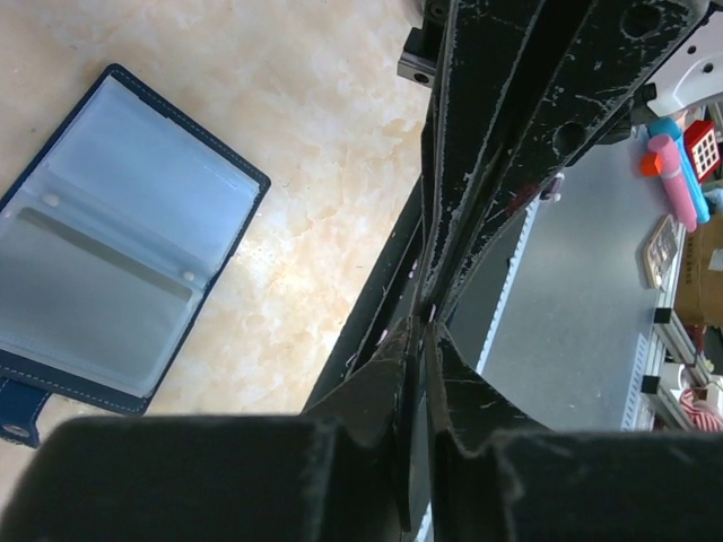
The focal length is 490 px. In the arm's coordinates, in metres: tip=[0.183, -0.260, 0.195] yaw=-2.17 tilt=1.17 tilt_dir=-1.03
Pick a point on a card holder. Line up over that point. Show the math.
Card holder: at (73, 285)
Spot straight below the gripper: (194, 331)
Error right in the picture ≈ -0.062 m
Error up in the picture ≈ 0.022 m
Picture right, in the arm's axes = (cos(yaw), sin(yaw)) = (cos(-2.17), sin(-2.17)) = (-0.564, -0.826)
Picture up, in the arm's axes = (-sin(yaw), cos(yaw)) = (0.826, -0.564)
Move = error right × picture right + error up × picture up = -0.062 × (-0.564, -0.826) + 0.022 × (0.826, -0.564) = (0.053, 0.039) m
Target = tip + move = (0.183, -0.260) + (0.053, 0.039) = (0.236, -0.221) m
Length of the move = √(0.053² + 0.039²) = 0.066 m
Lined up before the move (within 0.02 m)? 0.066 ≥ 0.02, so no
